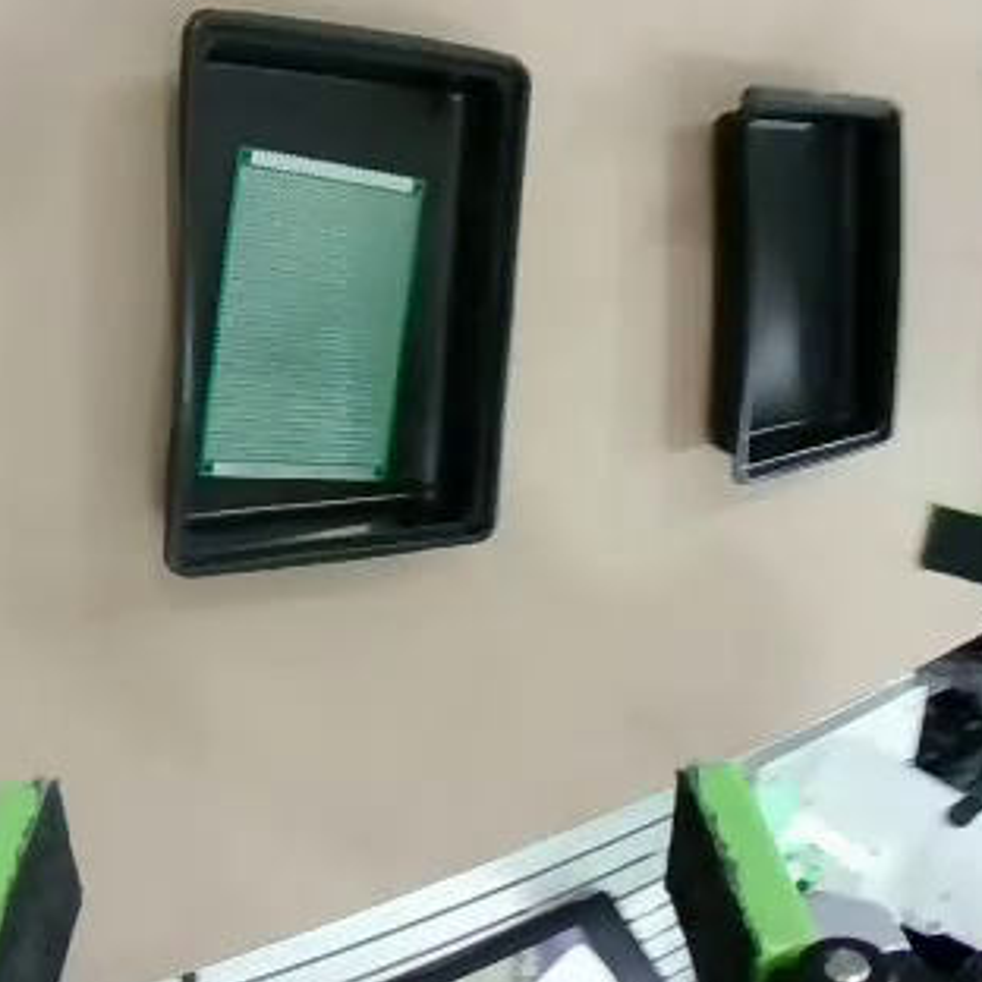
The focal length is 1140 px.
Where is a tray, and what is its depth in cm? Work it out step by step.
Pixel: (347, 158)
Edges: (332, 559), (357, 31)
Apparent size = √((357 - 332)² + (559 - 31)²) = 529 px
True size ≈ 18.7 cm
Depth = focal length × true size / apparent size = 1140 × 18.7 / 529 = 40.3 cm
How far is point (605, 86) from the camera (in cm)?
47.6
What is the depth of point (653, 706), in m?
0.575
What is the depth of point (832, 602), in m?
0.647
